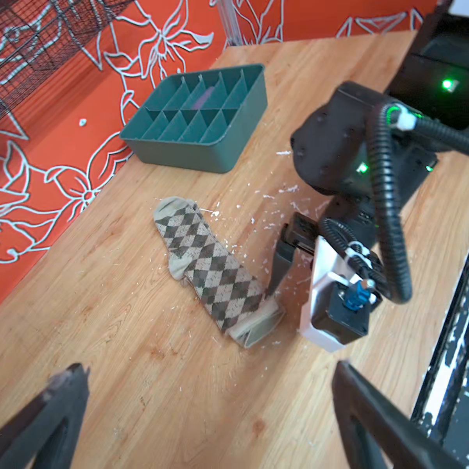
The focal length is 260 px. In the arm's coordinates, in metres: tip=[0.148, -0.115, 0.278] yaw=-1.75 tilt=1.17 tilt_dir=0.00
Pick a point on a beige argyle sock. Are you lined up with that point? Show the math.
Beige argyle sock: at (210, 264)
Going straight down, the gripper lands at: (296, 423)
Error right in the image ≈ -0.092 m
Error up in the image ≈ 0.202 m
Image right, in the arm's axes = (cos(yaw), sin(yaw)) = (cos(-1.75), sin(-1.75)) = (-0.178, -0.984)
Image up, in the arm's axes = (-sin(yaw), cos(yaw)) = (0.984, -0.178)
Move = error right * image right + error up * image up = -0.092 * (-0.178, -0.984) + 0.202 * (0.984, -0.178) = (0.215, 0.055) m
Target = tip + move = (0.148, -0.115) + (0.215, 0.055) = (0.363, -0.060) m
Length of the move = sqrt(0.215^2 + 0.055^2) = 0.222 m
Lined up (within 0.02 m)? 0.222 >= 0.02, so no
